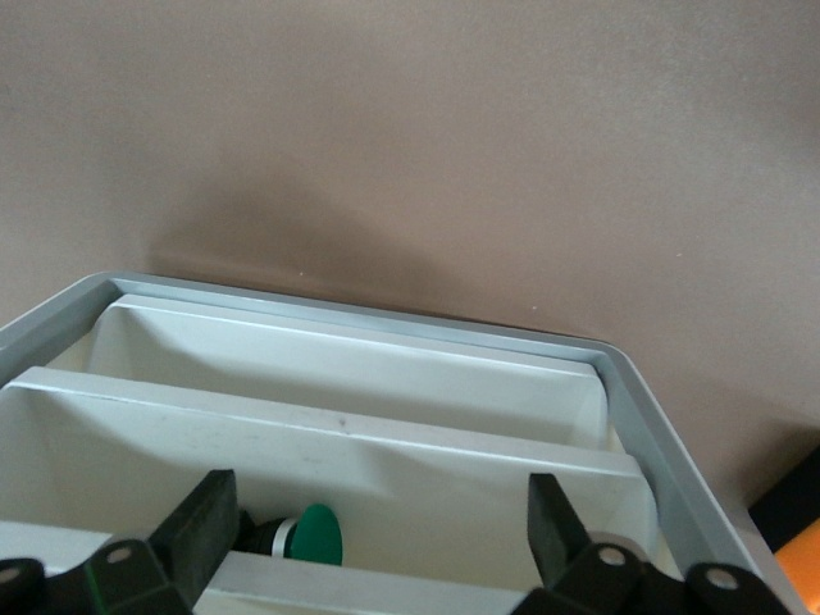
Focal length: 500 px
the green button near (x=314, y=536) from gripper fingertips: 0.059 meters
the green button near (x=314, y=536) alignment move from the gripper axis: left: 0.031 meters; down: 0.033 meters
